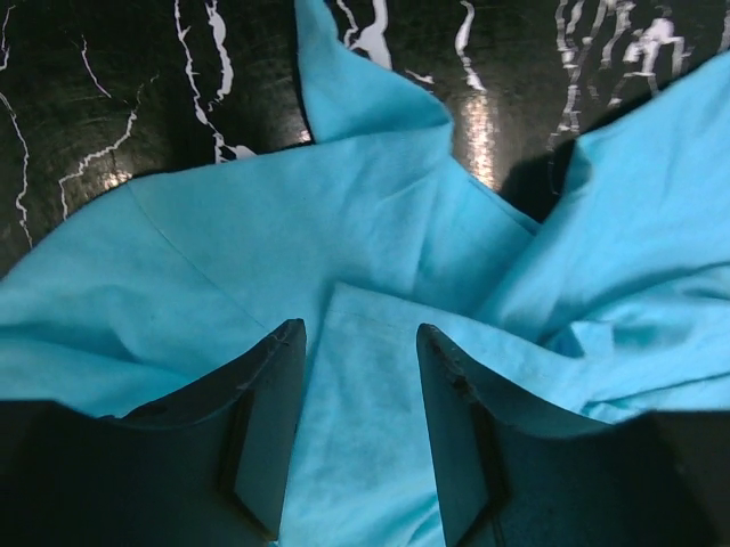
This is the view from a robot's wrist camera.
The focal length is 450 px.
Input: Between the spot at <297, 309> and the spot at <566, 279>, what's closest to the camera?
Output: the spot at <297, 309>
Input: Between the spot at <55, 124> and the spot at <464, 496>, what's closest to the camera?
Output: the spot at <464, 496>
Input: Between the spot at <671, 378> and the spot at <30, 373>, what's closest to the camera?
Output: the spot at <30, 373>
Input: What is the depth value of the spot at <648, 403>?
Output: ~0.280 meters
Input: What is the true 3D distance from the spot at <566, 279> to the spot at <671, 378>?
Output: ~0.132 meters
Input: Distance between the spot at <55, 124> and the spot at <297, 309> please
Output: ~0.100 meters
